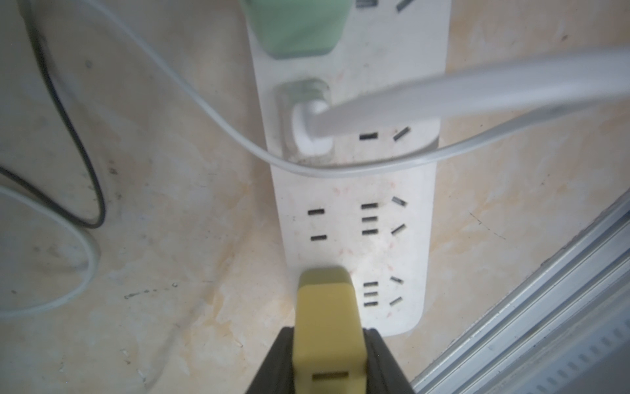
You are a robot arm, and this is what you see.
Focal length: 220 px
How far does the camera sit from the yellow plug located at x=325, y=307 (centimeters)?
9

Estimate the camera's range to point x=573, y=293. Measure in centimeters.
17

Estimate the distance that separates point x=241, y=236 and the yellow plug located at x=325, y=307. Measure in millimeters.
67

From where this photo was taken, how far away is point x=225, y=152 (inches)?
4

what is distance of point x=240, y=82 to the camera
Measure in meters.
0.10

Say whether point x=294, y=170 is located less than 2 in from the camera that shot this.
no

